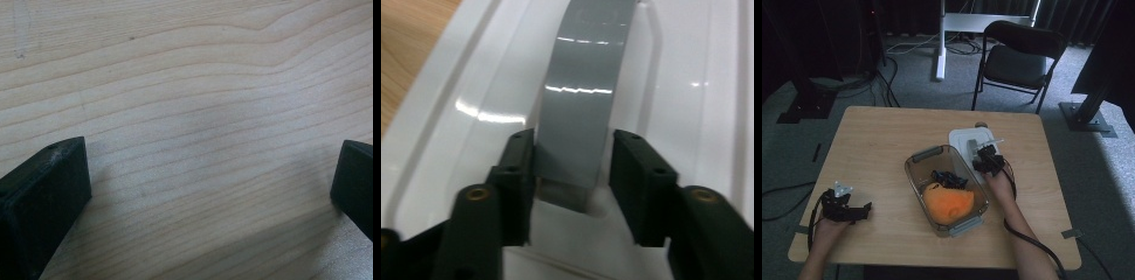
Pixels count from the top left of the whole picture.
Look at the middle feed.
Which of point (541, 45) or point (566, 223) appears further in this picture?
point (541, 45)

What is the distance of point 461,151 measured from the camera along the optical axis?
0.121m

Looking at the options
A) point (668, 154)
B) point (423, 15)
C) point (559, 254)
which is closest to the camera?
point (559, 254)

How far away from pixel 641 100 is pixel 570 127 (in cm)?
6.8

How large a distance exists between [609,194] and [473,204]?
5.5 centimetres

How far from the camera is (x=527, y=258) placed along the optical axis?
4.19 inches

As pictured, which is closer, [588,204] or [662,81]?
[588,204]

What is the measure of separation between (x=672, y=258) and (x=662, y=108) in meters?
0.083

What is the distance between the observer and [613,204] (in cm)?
11.0

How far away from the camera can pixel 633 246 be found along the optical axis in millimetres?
112

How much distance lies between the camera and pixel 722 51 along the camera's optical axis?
0.155 metres

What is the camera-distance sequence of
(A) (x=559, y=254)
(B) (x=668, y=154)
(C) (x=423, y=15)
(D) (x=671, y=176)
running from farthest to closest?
(C) (x=423, y=15) → (B) (x=668, y=154) → (A) (x=559, y=254) → (D) (x=671, y=176)

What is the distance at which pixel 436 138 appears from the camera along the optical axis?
4.79 inches

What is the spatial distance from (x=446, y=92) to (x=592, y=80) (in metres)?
0.085

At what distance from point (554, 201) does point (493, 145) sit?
0.040m

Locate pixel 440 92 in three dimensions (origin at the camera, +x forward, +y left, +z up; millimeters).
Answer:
(131, 65, 24)

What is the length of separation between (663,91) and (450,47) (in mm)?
118

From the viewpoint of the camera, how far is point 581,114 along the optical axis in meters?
0.083

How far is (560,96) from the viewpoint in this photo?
8.4 cm

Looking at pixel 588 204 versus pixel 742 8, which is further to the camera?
pixel 742 8

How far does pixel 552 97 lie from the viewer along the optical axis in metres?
0.084

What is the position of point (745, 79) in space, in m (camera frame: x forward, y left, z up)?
(0.148, -0.095, 0.033)

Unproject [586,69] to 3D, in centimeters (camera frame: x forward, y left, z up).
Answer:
(8.3, -0.6, 2.2)
